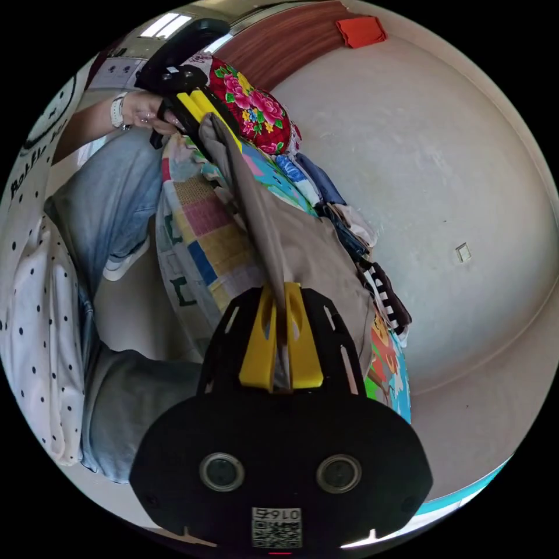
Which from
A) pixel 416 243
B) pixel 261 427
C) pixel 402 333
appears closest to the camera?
pixel 261 427

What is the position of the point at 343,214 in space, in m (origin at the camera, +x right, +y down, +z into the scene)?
(0.363, -0.378, 0.818)

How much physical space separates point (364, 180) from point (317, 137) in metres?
0.567

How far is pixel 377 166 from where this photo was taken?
0.948 metres

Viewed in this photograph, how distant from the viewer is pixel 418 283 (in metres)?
1.043

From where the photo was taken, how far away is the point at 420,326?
1102 millimetres

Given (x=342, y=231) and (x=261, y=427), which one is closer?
(x=261, y=427)

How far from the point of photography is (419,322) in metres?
1.100

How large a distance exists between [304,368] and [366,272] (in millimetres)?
887

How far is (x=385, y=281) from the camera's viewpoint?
0.798 m

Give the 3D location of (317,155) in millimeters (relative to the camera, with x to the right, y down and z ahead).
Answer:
(333, -1091, 1128)

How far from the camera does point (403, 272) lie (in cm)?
108.9

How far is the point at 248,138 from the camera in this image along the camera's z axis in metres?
0.760

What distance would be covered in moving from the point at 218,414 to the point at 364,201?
56.44 inches

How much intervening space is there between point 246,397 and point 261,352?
23 mm

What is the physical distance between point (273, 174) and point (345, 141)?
908mm

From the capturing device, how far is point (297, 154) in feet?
2.989

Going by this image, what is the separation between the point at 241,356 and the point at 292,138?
59.21 inches

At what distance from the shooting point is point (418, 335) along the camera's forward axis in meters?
1.121

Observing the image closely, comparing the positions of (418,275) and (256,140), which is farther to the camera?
(418,275)

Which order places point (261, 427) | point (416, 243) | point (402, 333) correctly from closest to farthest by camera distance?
point (261, 427)
point (402, 333)
point (416, 243)

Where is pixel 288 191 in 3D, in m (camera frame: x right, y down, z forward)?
(0.050, -0.440, 0.715)

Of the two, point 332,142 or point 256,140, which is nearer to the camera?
point 256,140
